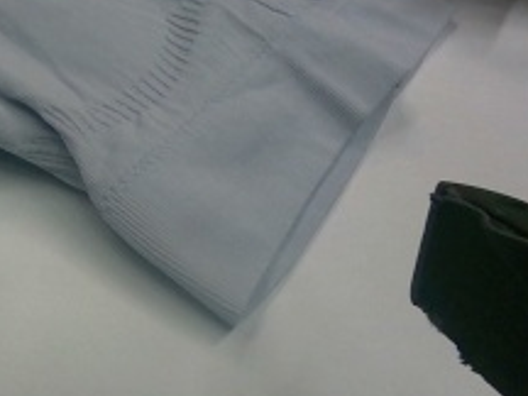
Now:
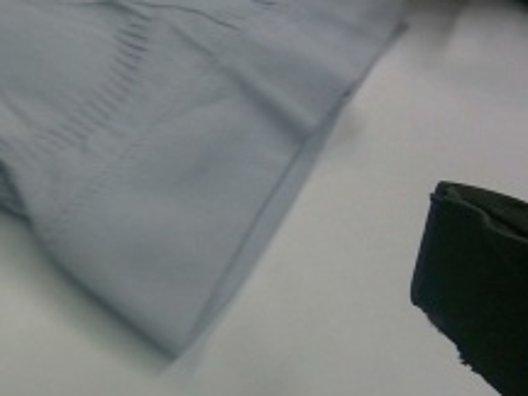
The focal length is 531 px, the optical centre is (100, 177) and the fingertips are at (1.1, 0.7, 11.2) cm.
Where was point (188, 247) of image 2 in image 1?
[243, 222]
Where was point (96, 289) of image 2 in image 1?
[152, 258]
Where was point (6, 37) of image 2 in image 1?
[60, 16]
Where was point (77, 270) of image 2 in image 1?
[133, 238]
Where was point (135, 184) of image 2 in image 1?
[190, 159]
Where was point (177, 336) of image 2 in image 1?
[234, 306]
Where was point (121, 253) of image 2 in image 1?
[177, 223]
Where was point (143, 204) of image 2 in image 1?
[198, 178]
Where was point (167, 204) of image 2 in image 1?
[221, 180]
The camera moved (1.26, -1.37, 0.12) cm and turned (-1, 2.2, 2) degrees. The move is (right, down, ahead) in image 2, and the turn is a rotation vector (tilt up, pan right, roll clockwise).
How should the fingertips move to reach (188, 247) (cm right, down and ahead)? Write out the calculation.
In image 1: (243, 222)
Lens distortion: small
Corrected for the turn = (243, 222) rotated by (1, -2.2, -2) degrees = (222, 208)
Shift in y = 208 - 247 = -39 px
Pixels from centre = 208 - 177 = 31 px
Depth = (focal length * move down - pixels from centre * move ahead) / shift = (531 * (-1.37) - 31 * 0.12) / (-39) = (-727.47 - 3.72) / (-39) = -731.19 / (-39) = 18.7 cm
Right of the camera = (x - centre x) * depth / focal length = (188 - 100) * 18.7 / 531 = 3.1 cm
Down from the camera = (y - centre y) * depth / focal length = (247 - 177) * 18.7 / 531 = 2.5 cm
Offset = (right, down, depth) - fingertips = (3.1, 2.5, 18.7) - (1.1, 0.7, 11.2) = (2.0, 1.8, 7.5) cm
Would closing now pinch that exact spot? no
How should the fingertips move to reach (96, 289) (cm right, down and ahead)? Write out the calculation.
In image 1: (152, 258)
Lens distortion: small
Corrected for the turn = (152, 258) rotated by (1, -2.2, -2) degrees = (134, 247)
Shift in y = 247 - 289 = -42 px
Pixels from centre = 247 - 177 = 70 px
Depth = (focal length * move down - pixels from centre * move ahead) / shift = (531 * (-1.37) - 70 * 0.12) / (-42) = (-727.47 - 8.4) / (-42) = -735.87 / (-42) = 17.5 cm
Right of the camera = (x - centre x) * depth / focal length = (96 - 100) * 17.5 / 531 = -0.1 cm
Down from the camera = (y - centre y) * depth / focal length = (289 - 177) * 17.5 / 531 = 3.7 cm
Offset = (right, down, depth) - fingertips = (-0.1, 3.7, 17.5) - (1.1, 0.7, 11.2) = (-1.2, 3.0, 6.3) cm
Would closing now pinch that exact spot? no
